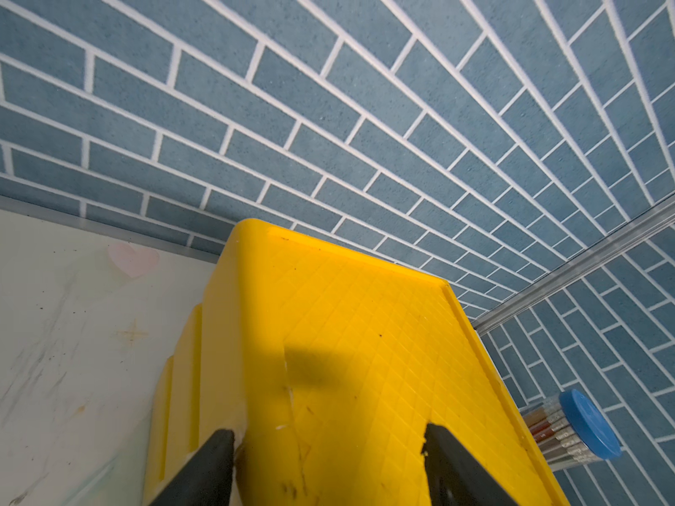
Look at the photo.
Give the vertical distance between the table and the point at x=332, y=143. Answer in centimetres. It's 19.9 cm up.
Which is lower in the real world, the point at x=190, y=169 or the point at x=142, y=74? It's the point at x=190, y=169.
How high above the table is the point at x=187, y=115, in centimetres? Its height is 15.5 cm.
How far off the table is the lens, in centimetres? The camera is at 32.0 cm.
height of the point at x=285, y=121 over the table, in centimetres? It's 19.5 cm up.
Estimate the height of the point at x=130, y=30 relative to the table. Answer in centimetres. It's 20.0 cm up.
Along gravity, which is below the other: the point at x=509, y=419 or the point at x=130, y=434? It's the point at x=130, y=434.
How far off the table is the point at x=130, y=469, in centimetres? It's 0.0 cm up.
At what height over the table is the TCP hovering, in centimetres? The drop is 23.2 cm.
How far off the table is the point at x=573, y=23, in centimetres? Its height is 41.8 cm.
